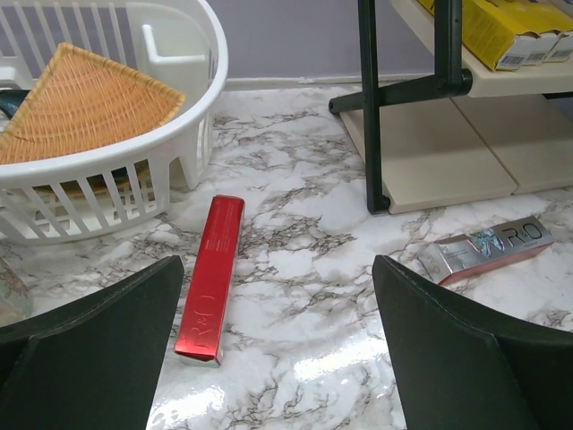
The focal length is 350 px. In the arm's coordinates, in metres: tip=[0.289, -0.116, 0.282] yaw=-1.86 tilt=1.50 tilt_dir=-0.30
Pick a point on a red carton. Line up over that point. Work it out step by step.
Red carton: at (198, 345)
Spot straight below the gripper: (243, 385)
Offset right in the image ≈ -0.047 m
Offset up in the image ≈ 0.026 m
Image right, in the arm's axes = (cos(yaw), sin(yaw)) = (cos(-1.86), sin(-1.86)) = (-0.285, -0.958)
Image up, in the arm's axes = (-sin(yaw), cos(yaw)) = (0.958, -0.285)
Move = offset right × image right + offset up × image up = -0.047 × (-0.285, -0.958) + 0.026 × (0.958, -0.285) = (0.038, 0.038) m
Goal = tip + move = (0.289, -0.116) + (0.038, 0.038) = (0.327, -0.078) m
Length of the move = √(0.038² + 0.038²) = 0.054 m
Lined up before moving (within 0.02 m)? 0.054 ≥ 0.02, so no
